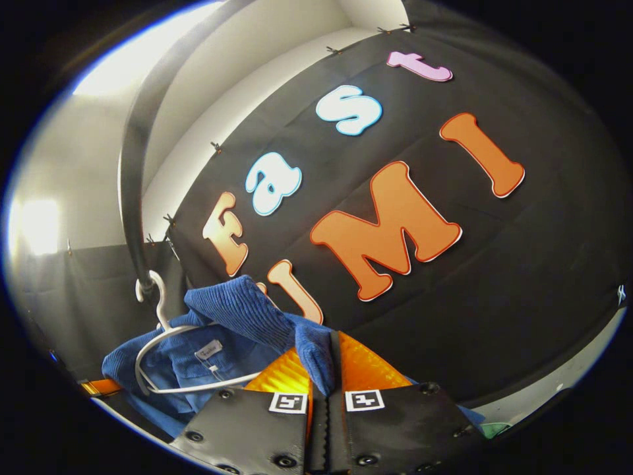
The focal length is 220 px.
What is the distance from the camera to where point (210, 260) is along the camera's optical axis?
893mm

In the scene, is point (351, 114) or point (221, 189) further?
point (221, 189)

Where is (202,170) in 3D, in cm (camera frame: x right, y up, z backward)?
(-61.9, 41.5, -98.0)

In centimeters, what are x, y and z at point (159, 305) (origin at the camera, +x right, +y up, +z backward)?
(-20.1, -9.6, -20.0)

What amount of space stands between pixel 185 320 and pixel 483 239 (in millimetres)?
668

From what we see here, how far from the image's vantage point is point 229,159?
2.885 ft

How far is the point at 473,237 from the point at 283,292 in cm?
63.8

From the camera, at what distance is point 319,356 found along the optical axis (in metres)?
0.096

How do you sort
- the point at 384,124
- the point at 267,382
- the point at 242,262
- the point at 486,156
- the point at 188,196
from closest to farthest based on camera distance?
the point at 267,382
the point at 486,156
the point at 384,124
the point at 242,262
the point at 188,196

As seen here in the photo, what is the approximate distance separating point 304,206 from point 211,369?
23.18 inches

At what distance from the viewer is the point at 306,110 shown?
68.8 centimetres

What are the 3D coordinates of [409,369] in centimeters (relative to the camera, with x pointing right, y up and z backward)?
(32.4, -52.3, -54.9)

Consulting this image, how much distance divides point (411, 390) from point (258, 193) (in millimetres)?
814

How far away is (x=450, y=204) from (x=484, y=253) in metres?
0.185

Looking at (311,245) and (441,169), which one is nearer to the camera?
(441,169)

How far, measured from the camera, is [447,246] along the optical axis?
0.495 metres

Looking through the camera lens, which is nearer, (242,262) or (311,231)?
(311,231)

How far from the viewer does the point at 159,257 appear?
81.8 cm

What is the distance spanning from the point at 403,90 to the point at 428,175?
38.6 cm

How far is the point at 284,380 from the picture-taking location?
0.083 metres

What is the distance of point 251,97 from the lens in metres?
0.850

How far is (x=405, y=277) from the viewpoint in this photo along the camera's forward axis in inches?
21.65

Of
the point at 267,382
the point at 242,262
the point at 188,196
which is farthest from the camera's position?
the point at 188,196
